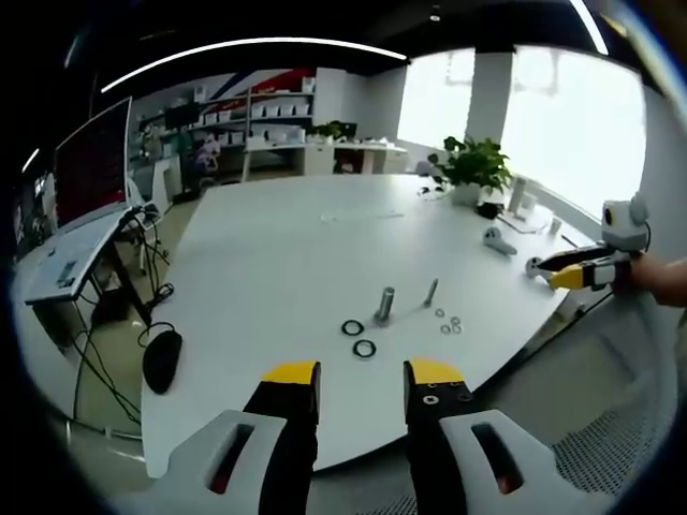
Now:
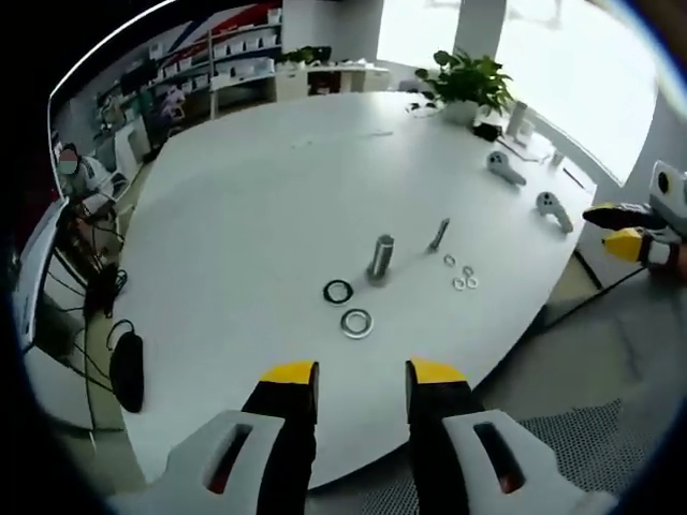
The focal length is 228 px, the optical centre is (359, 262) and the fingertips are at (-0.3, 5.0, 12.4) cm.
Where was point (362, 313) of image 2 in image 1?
[369, 343]
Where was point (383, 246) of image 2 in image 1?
[387, 294]
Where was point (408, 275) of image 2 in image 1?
[406, 321]
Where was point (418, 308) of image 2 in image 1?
[412, 343]
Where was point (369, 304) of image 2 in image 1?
[375, 337]
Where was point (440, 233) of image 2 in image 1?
[431, 291]
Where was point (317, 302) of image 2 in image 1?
[334, 333]
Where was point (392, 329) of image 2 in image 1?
[391, 356]
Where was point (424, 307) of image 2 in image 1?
[417, 343]
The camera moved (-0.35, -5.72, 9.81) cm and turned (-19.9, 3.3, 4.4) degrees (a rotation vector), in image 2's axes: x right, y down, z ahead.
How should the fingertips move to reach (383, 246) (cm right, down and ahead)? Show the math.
In image 1: (387, 294)
Lens distortion: small
Without the rotation = (387, 294) rotated by (19.9, -3.3, -4.4) degrees = (373, 212)
Disparity in y = 212 - 246 = -34 px
Pixels from centre = 212 - 262 = -50 px
Depth = (focal length * move down - pixels from centre * move ahead) / disparity = (228 * (-5.72) - (-50) * 9.81) / (-34) = (-1304.16 - (-490.5)) / (-34) = -813.66 / (-34) = 23.9 cm
Right of the camera = (x - centre x) * depth / focal length = (383 - 359) * 23.9 / 228 = 2.5 cm
Down from the camera = (y - centre y) * depth / focal length = (246 - 262) * 23.9 / 228 = -1.7 cm
From the fingertips = (right, down, depth) - fingertips = (2.5, -1.7, 23.9) - (-0.3, 5.0, 12.4) = (2.8, -6.7, 11.5) cm
Between the fingers? no
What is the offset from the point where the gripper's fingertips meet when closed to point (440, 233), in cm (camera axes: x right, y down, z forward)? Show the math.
In image 1: (431, 291)
Lens distortion: too large to triangulate
Depth by eye: about 30.3 cm
Right of the camera: about 11.3 cm
Down from the camera: about -4.0 cm
From the fingertips = (right, down, depth) - fingertips = (11.3, -4.0, 30.3) - (-0.3, 5.0, 12.4) = (11.6, -9.0, 17.9) cm
Between the fingers? no
